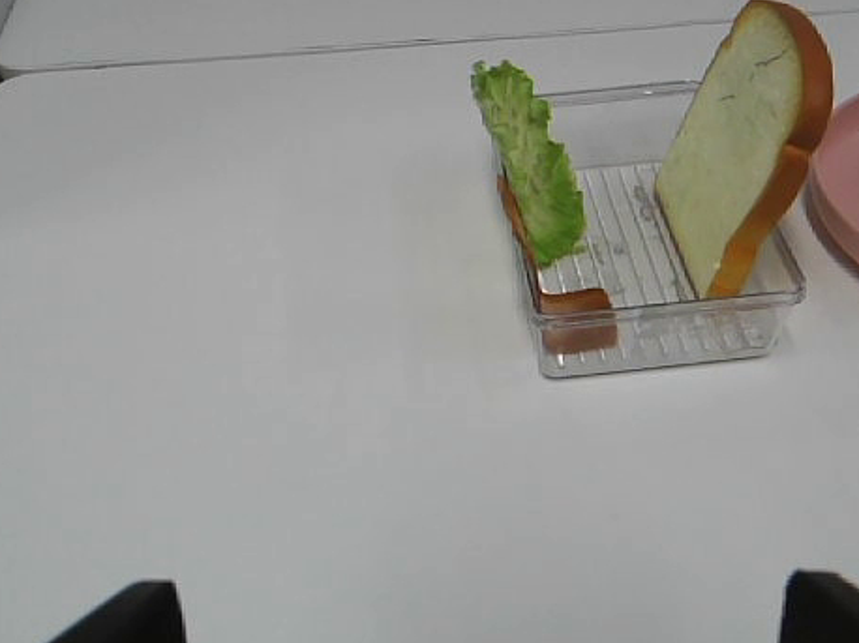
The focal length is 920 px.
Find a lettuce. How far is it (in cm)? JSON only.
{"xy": [542, 180], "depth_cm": 54.6}
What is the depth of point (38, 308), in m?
0.514
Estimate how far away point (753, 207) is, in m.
0.453
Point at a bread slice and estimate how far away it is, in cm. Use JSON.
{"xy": [734, 171], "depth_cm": 47.1}
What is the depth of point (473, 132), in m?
0.618
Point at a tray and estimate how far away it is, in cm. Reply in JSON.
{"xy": [646, 321], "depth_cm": 44.6}
